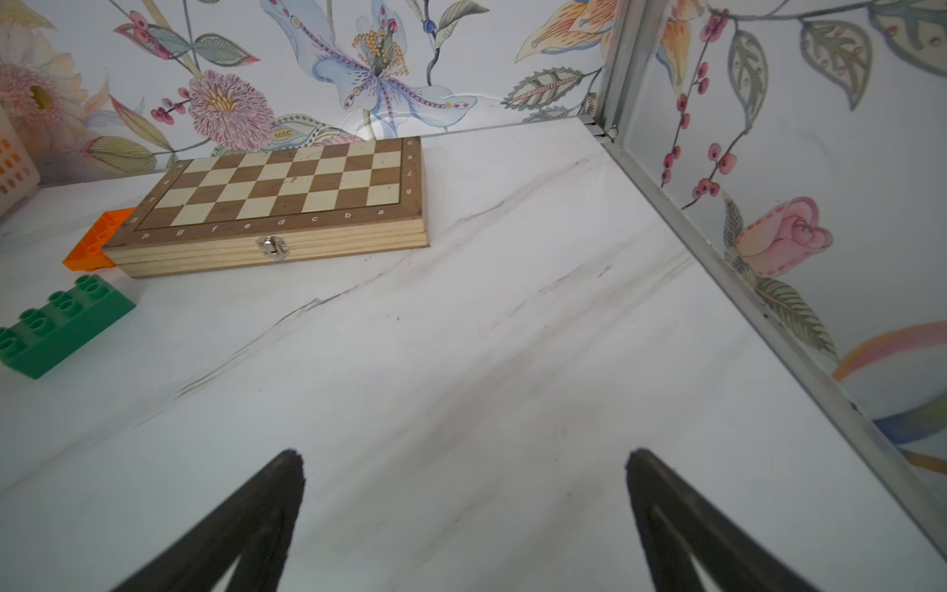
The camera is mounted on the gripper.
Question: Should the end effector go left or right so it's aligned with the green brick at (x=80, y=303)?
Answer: Left.

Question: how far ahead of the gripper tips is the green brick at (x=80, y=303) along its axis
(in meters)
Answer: 0.139 meters.

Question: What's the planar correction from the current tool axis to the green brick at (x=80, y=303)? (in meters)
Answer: Left: 0.261 meters, down: 0.029 meters.

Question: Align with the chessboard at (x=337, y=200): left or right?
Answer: Left.

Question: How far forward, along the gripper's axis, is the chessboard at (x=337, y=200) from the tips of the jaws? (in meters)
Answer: 0.207 meters.

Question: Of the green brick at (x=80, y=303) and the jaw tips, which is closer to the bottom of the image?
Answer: The jaw tips.

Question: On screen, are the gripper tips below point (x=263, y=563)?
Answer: No.

